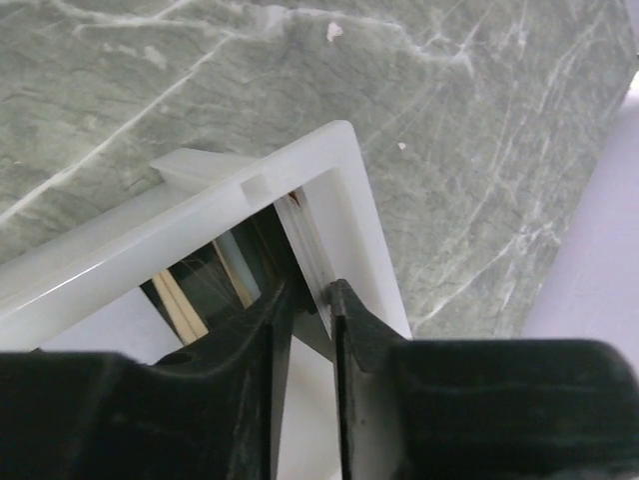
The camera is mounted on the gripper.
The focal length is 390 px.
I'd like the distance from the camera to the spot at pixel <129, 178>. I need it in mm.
151 millimetres

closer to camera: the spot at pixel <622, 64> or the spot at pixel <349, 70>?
the spot at pixel <349, 70>

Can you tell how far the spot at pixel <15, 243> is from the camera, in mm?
134 millimetres

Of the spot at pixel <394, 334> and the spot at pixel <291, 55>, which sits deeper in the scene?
the spot at pixel <291, 55>

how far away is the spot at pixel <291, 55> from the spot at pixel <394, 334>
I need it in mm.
142 millimetres

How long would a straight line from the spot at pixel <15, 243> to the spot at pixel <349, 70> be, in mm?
163 millimetres

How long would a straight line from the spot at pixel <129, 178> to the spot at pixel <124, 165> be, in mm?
5 millimetres

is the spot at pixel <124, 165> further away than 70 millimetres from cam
yes

